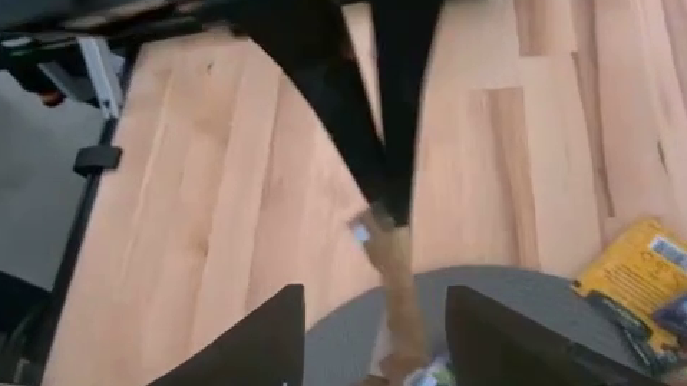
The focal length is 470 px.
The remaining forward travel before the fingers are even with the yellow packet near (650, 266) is 18.1 cm.
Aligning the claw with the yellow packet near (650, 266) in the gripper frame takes 19.8 cm right and 7.7 cm down.
